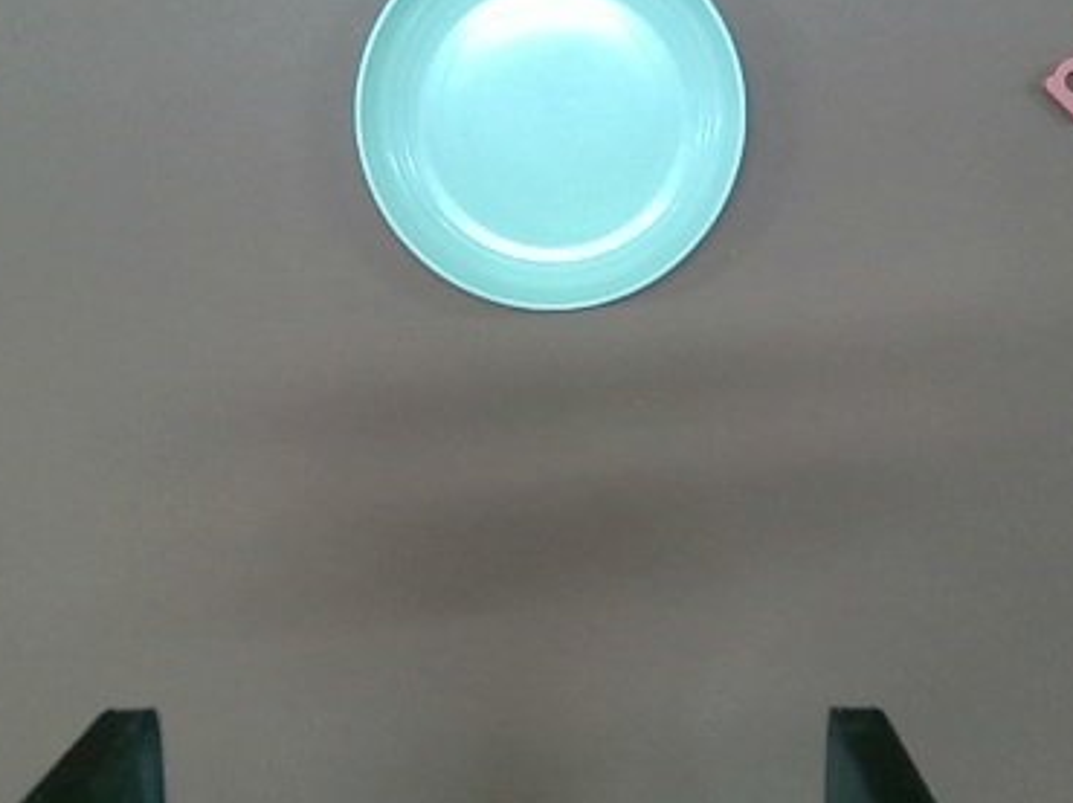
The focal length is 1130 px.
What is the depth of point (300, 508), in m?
0.636
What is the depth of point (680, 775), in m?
0.666
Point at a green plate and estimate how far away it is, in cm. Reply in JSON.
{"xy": [549, 100], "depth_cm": 58.3}
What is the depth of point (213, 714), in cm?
66.1
